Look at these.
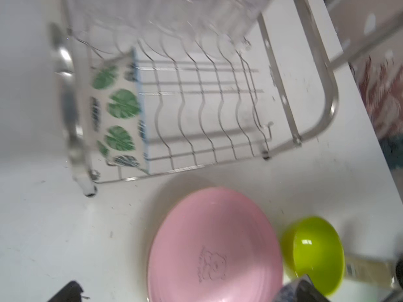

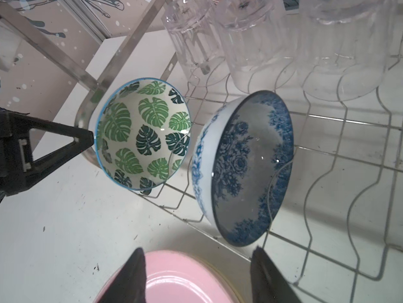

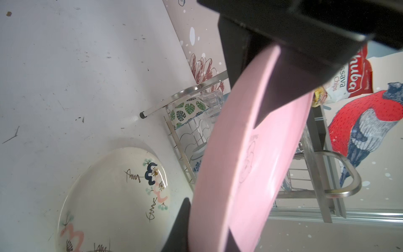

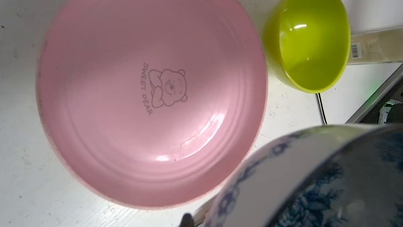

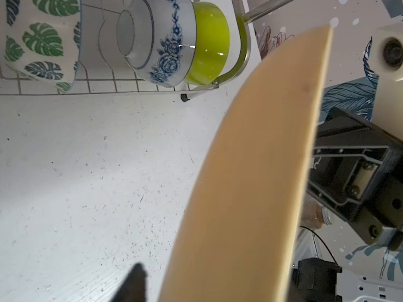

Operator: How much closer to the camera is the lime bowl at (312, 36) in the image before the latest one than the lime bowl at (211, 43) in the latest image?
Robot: 5.6 cm
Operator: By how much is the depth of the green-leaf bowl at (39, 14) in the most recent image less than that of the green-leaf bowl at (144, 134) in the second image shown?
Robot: 10.5 cm
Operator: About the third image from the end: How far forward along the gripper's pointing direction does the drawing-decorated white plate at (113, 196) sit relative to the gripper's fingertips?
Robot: about 11.1 cm
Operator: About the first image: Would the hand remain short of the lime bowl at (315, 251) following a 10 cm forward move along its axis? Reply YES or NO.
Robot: YES
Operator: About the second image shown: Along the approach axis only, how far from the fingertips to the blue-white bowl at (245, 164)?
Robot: about 13.0 cm
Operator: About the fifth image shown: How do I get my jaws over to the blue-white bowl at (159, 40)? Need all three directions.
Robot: left 4.5 cm, up 3.0 cm, forward 22.9 cm
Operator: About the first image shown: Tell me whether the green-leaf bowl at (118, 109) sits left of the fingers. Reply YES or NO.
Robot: YES
